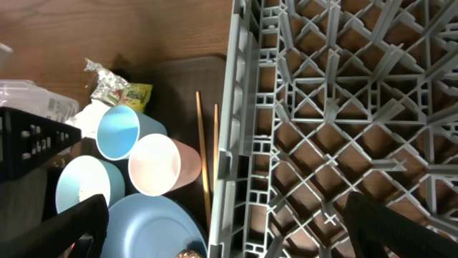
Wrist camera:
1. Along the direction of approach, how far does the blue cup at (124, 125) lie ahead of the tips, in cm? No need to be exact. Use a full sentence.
Moving straight along its axis, the tool tip reaches the level of the blue cup at (124, 125) after 25 cm.
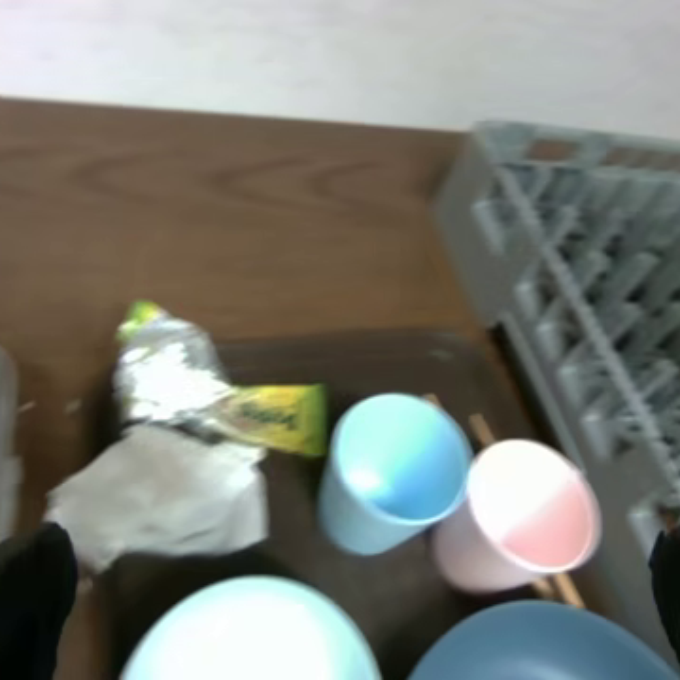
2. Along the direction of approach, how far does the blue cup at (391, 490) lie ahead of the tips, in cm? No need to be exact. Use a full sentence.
Moving straight along its axis, the tool tip reaches the level of the blue cup at (391, 490) after 24 cm.
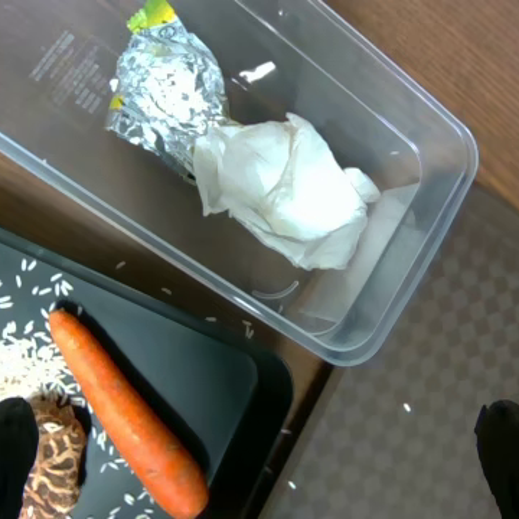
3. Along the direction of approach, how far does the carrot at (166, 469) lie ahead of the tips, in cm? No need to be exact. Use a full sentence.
Moving straight along its axis, the tool tip reaches the level of the carrot at (166, 469) after 11 cm.
